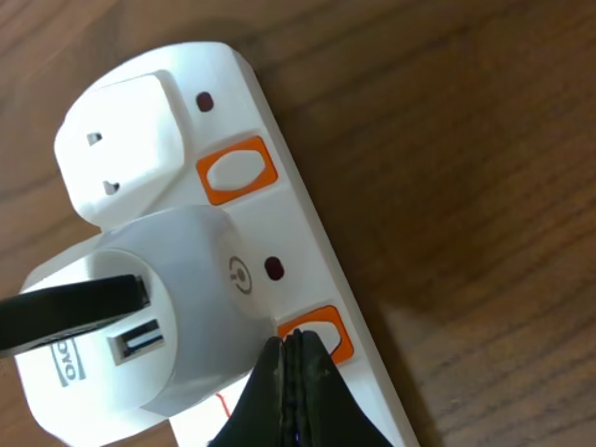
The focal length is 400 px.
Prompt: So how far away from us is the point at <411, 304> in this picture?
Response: 5.0in

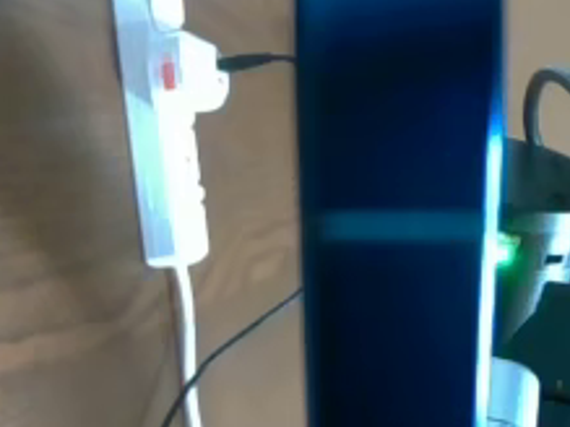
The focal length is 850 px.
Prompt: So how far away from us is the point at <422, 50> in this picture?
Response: 1.9in

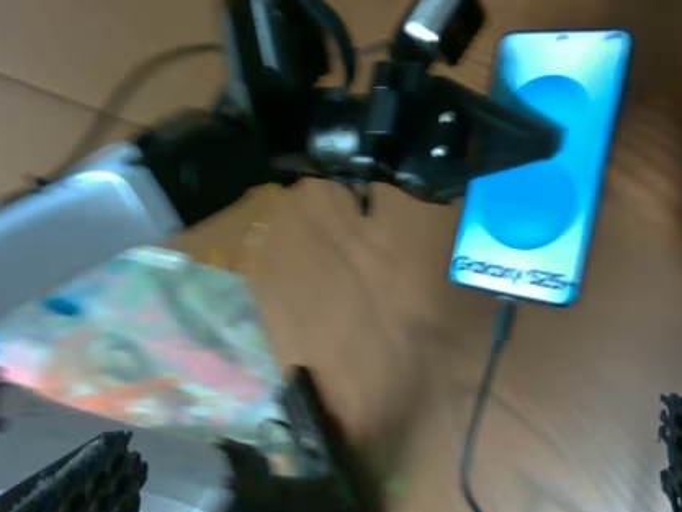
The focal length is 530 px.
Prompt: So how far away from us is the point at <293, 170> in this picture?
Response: 14.5in

